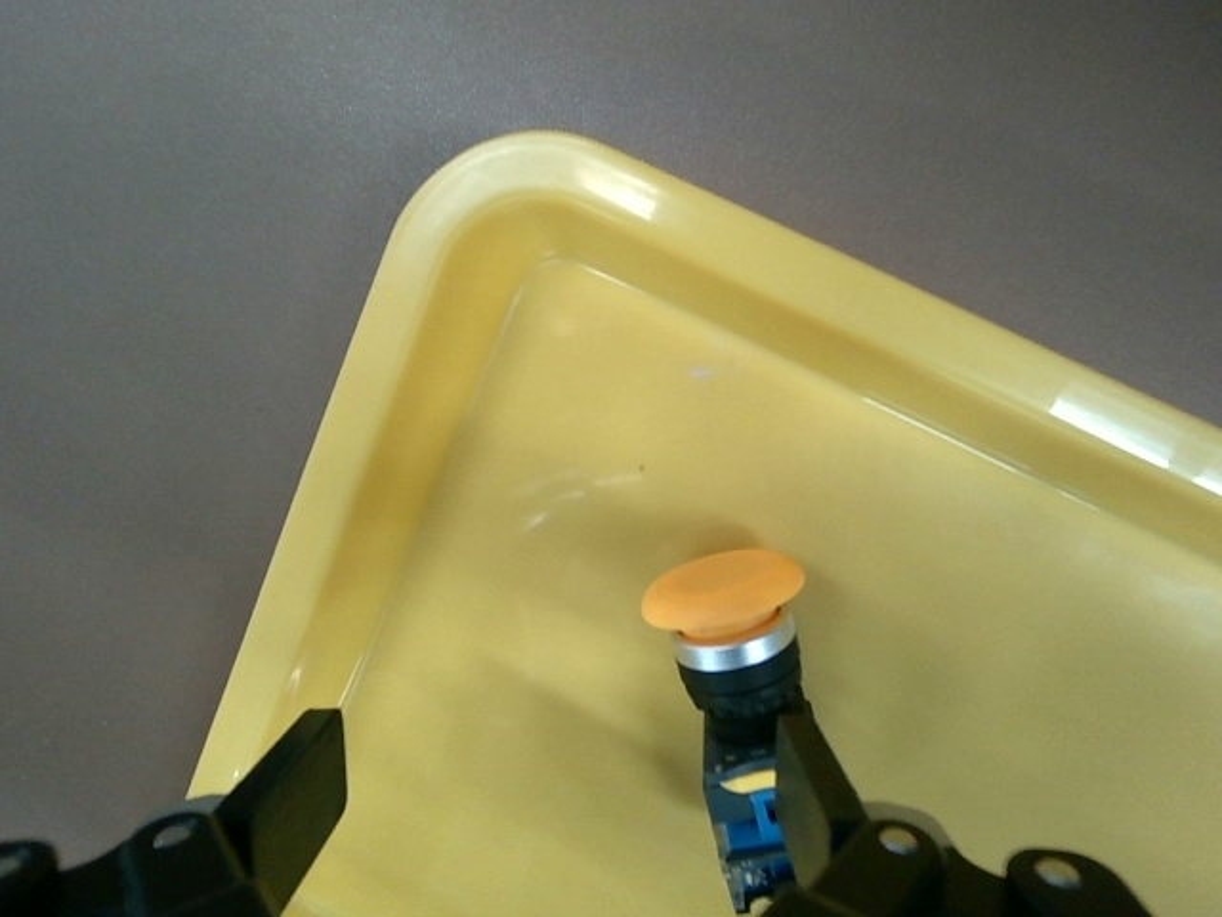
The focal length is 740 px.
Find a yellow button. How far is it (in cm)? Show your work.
Pixel: (718, 597)
Edges: (642, 612), (803, 581)
Apparent size = sqrt((803 - 642)^2 + (612 - 581)^2) = 164 px
True size: about 4.0 cm
Distance from the camera = focal length * true size / apparent size = 740 * 4.0 / 164 = 18.0 cm
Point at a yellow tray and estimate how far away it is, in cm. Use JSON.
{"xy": [608, 381], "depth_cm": 19.0}
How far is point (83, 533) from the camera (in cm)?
21.3
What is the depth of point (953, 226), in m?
0.179
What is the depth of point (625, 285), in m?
0.184
